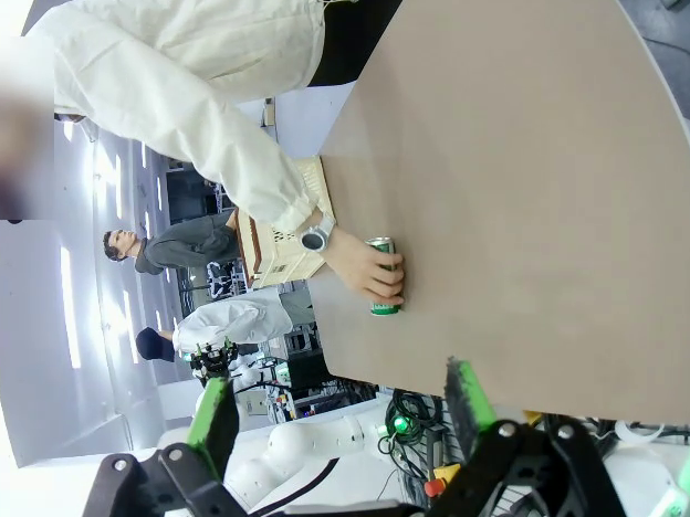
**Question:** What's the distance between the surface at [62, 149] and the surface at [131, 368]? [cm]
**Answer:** 284 centimeters.

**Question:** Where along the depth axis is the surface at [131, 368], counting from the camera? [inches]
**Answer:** 175 inches.

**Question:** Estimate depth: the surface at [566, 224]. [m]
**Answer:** 0.34 meters.

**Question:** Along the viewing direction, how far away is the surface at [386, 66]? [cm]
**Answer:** 61 centimeters.

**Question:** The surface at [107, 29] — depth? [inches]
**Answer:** 20 inches.

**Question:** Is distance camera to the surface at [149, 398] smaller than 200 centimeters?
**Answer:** No.

